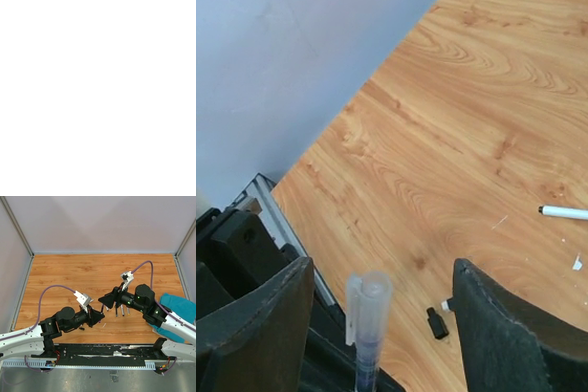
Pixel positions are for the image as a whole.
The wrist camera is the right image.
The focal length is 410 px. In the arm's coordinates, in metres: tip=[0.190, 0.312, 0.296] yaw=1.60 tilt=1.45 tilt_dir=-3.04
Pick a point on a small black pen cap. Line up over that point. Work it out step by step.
Small black pen cap: at (438, 323)
Going straight down, the gripper lands at: (553, 381)
Gap right in the picture ≈ -0.102 m
Gap up in the picture ≈ 0.066 m
Picture right, in the arm's axes = (cos(yaw), sin(yaw)) = (cos(1.60), sin(1.60)) = (-0.029, 1.000)
Picture up, in the arm's axes = (-sin(yaw), cos(yaw)) = (-1.000, -0.029)
Move = gap right × picture right + gap up × picture up = -0.102 × (-0.029, 1.000) + 0.066 × (-1.000, -0.029) = (-0.063, -0.104) m
Goal = tip + move = (0.190, 0.312) + (-0.063, -0.104) = (0.127, 0.208) m
Distance to move = √((-0.063)² + (-0.104)²) = 0.122 m
Already lined up (within 0.02 m)? 0.122 ≥ 0.02, so no
